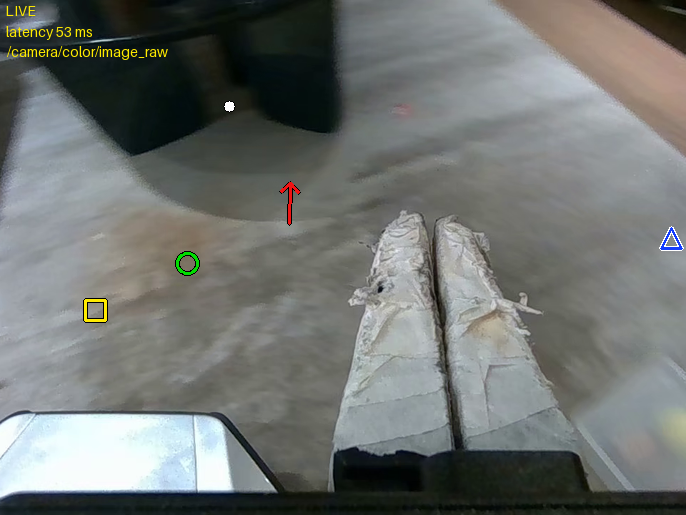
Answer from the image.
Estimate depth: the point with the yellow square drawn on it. About 936 mm.
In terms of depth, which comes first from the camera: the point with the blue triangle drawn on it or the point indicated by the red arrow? The point with the blue triangle drawn on it.
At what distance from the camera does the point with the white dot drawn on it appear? About 1299 mm.
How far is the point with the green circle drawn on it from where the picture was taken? About 972 mm.
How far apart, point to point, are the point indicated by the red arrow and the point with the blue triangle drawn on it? About 801 mm.
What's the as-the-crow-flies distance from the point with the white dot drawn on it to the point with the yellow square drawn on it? About 654 mm.
